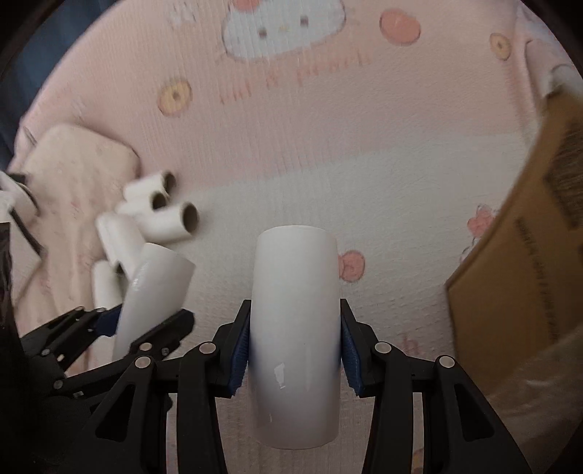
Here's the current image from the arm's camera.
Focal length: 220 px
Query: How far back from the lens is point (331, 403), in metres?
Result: 0.081
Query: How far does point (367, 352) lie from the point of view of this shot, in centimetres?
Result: 7.6
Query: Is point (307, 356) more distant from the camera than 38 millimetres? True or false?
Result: True
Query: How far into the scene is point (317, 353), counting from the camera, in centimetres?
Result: 8.7
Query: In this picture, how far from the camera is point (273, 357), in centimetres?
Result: 8.7
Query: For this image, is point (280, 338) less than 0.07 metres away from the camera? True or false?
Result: False
